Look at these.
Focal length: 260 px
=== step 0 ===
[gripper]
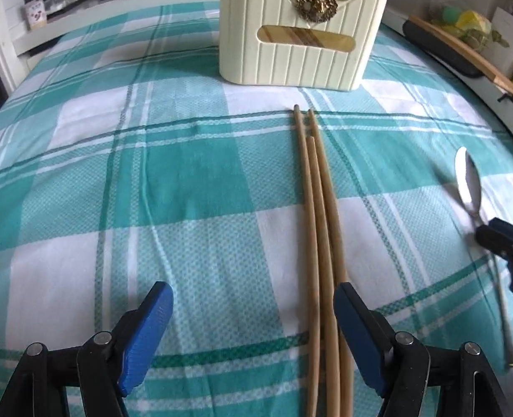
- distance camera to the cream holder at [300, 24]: 7.5 inches
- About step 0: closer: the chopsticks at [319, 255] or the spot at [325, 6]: the chopsticks at [319, 255]
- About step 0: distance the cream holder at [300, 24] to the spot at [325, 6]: 1.2 inches
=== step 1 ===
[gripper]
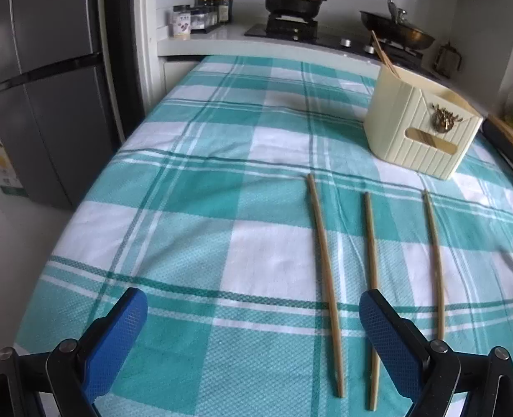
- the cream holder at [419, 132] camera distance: 11.9 inches
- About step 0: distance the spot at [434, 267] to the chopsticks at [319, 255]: 3.5 inches
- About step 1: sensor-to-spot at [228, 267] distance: 8.3 inches
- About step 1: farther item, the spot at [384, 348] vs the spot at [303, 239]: the spot at [303, 239]
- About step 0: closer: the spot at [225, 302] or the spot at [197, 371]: the spot at [197, 371]
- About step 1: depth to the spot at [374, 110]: 14.4 inches
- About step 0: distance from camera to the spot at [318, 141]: 7.6 inches
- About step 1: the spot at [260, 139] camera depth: 13.8 inches
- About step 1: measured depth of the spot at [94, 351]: 2.4 inches
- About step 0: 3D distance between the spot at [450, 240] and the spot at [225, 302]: 6.8 inches
